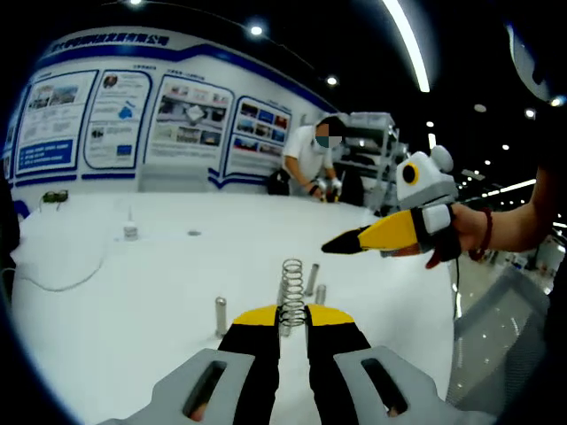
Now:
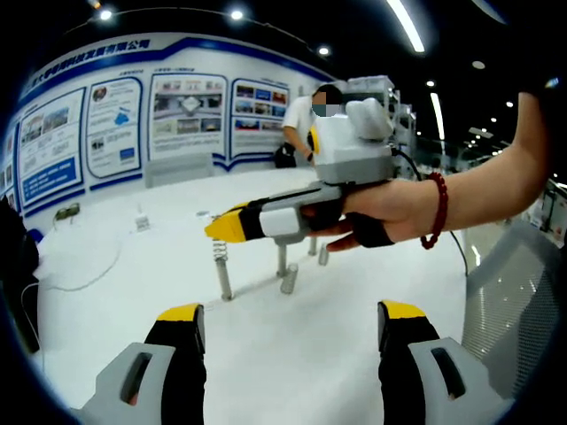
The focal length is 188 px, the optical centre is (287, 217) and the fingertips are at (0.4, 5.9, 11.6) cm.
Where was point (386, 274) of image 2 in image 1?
[378, 316]
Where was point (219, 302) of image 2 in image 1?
[212, 338]
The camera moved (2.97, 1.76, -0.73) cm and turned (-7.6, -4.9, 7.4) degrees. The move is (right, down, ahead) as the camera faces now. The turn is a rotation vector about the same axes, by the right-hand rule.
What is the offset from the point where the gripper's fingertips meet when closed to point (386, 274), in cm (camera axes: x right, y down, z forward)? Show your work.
Same point in image 1: (378, 316)
Lens distortion: too large to triangulate
Estimated depth ≈ 26.4 cm
Right of the camera ≈ 16.0 cm
Down from the camera ≈ 9.2 cm
Offset = (right, down, depth) - fingertips = (16.0, 9.2, 26.4) - (0.4, 5.9, 11.6) = (15.6, 3.3, 14.8) cm
Between the fingers? no
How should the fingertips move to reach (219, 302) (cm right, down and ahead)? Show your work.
Same point in image 1: (212, 338)
Lens distortion: too large to triangulate
Estimated depth ≈ 20.7 cm
Right of the camera ≈ -8.5 cm
Down from the camera ≈ 10.6 cm
Offset = (right, down, depth) - fingertips = (-8.5, 10.6, 20.7) - (0.4, 5.9, 11.6) = (-8.9, 4.7, 9.1) cm
Between the fingers? no
